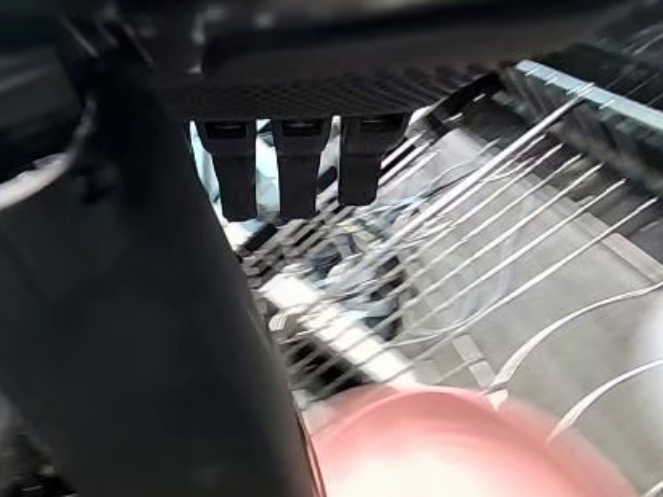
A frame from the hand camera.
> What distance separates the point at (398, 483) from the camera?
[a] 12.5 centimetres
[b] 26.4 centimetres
[b] 26.4 centimetres
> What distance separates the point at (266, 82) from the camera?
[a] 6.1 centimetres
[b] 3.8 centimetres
[a] 6.1 centimetres
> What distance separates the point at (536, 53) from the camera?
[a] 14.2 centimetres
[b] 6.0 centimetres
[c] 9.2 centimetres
[b] 6.0 centimetres
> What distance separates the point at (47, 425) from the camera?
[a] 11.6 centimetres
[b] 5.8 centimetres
[b] 5.8 centimetres
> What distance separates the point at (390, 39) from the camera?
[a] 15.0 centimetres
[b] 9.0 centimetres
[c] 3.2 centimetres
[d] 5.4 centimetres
[d] 5.4 centimetres
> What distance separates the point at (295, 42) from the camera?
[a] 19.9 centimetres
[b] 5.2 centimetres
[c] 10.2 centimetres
[b] 5.2 centimetres
